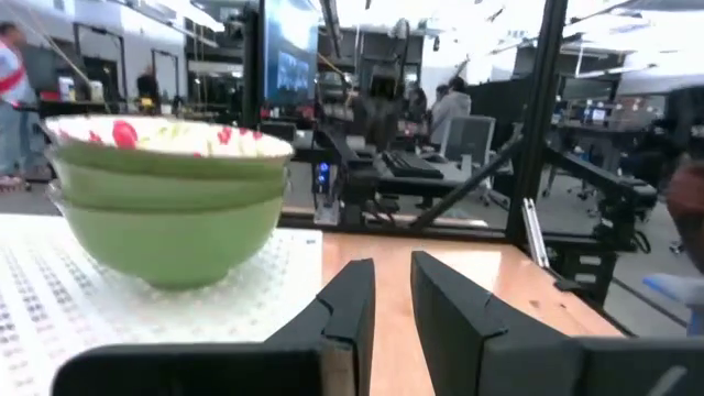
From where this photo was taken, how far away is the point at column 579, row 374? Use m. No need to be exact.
Approx. 0.04 m
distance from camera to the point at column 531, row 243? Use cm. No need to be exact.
Approx. 73 cm
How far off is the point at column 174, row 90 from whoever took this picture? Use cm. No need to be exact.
Approx. 514 cm
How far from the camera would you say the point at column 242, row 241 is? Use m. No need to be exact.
Approx. 0.18 m
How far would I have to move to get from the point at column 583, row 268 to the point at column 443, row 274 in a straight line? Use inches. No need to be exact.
Approx. 34 in
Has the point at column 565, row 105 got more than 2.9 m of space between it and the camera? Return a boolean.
True
